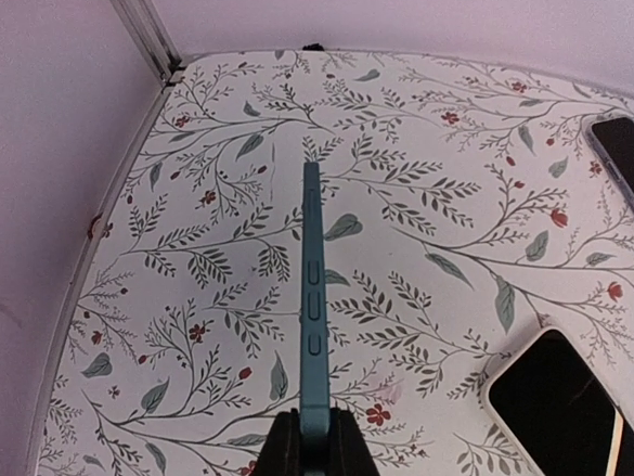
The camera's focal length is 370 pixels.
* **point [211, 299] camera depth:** 26.3 centimetres.
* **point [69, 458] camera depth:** 22.0 centimetres.
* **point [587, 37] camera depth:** 27.2 centimetres.
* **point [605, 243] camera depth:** 23.4 centimetres.
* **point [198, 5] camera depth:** 35.4 centimetres.
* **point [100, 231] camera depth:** 31.6 centimetres.
